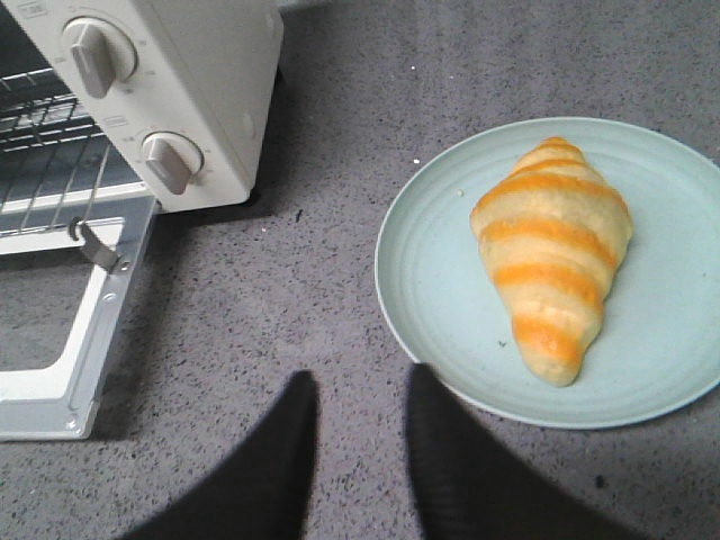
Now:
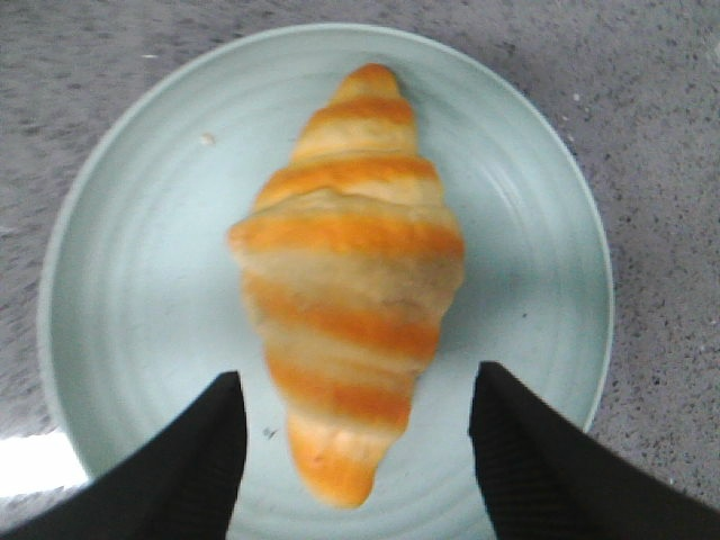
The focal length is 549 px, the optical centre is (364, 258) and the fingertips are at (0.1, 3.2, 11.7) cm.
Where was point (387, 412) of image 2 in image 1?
[577, 287]
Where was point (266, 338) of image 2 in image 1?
[493, 259]
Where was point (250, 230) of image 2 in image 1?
[480, 201]
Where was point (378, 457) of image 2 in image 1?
[579, 331]
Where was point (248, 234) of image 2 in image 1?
[479, 203]
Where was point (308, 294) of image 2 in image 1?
[515, 217]
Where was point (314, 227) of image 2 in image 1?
[516, 183]
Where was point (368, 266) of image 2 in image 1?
[550, 195]
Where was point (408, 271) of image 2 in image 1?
[578, 200]
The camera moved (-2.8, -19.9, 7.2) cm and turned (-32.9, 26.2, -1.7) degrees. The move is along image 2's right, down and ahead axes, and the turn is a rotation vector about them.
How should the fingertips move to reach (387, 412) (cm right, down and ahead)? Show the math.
Match in image 1: (577, 287)
Lens distortion: small
Without the rotation = (577, 287) rotated by (32.9, -26.2, 1.7) degrees = (324, -50)
Parallax in y = -50 - 412 = -462 px
Pixels from centre = -50 - 258 = -308 px
Depth = (focal length × move down - pixels from centre × move ahead) / parallax = (549 × (-19.9) - (-308) × 7.2) / (-462) = (-10925.1 - (-2217.6)) / (-462) = -8707.5 / (-462) = 18.8 cm
Right of the camera = (x - centre x) × depth / focal length = (387 - 364) × 18.8 / 549 = 0.8 cm
Down from the camera = (y - centre y) × depth / focal length = (412 - 258) × 18.8 / 549 = 5.3 cm
Offset = (right, down, depth) - fingertips = (0.8, 5.3, 18.8) - (0.1, 3.2, 11.7) = (0.7, 2.1, 7.1) cm
Between the fingers? no
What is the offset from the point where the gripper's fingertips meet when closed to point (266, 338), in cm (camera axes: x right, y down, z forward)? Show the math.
Match in image 1: (493, 259)
Lens distortion: small
Without the rotation = (493, 259) rotated by (32.9, -26.2, 1.7) degrees = (235, -101)
Parallax in y = -101 - 338 = -439 px
Pixels from centre = -101 - 258 = -359 px
Depth = (focal length × move down - pixels from centre × move ahead) / parallax = (549 × (-19.9) - (-359) × 7.2) / (-439) = (-10925.1 - (-2584.8)) / (-439) = -8340.3 / (-439) = 19.0 cm
Right of the camera = (x - centre x) × depth / focal length = (266 - 364) × 19.0 / 549 = -3.4 cm
Down from the camera = (y - centre y) × depth / focal length = (338 - 258) × 19.0 / 549 = 2.8 cm
Offset = (right, down, depth) - fingertips = (-3.4, 2.8, 19.0) - (0.1, 3.2, 11.7) = (-3.5, -0.4, 7.3) cm
Between the fingers? no
